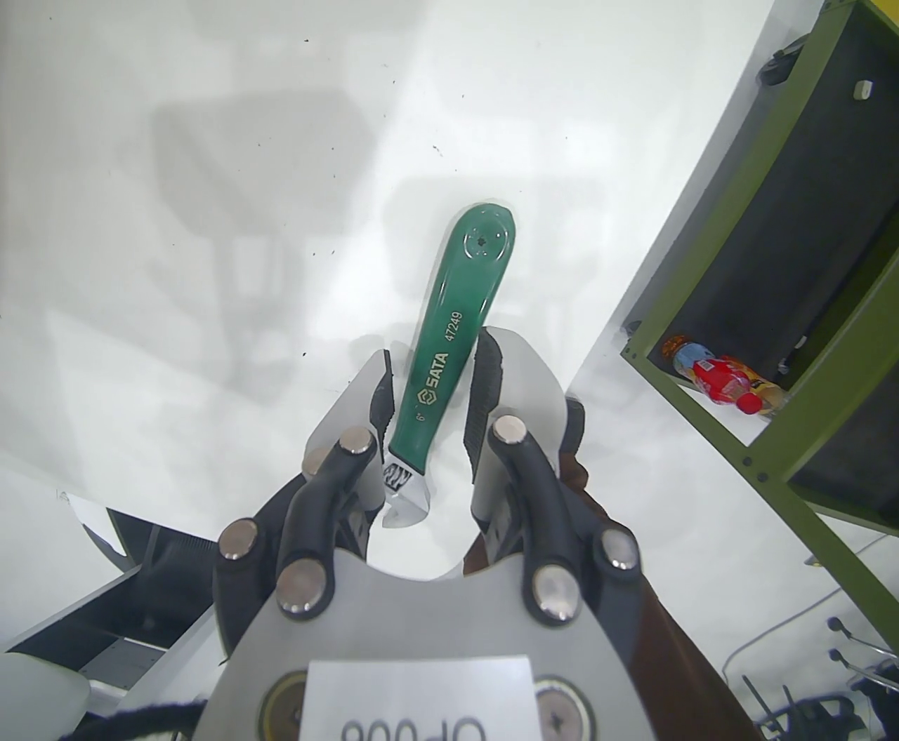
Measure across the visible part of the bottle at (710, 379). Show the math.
Real span ≈ 6.7 cm
Opposite edges: (702, 392), (723, 359)
Span in pixels = √((723 - 702)² + (392 - 359)²) = 39 px
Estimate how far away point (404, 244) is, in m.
0.116
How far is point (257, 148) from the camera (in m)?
0.106
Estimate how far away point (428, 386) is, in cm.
12.4
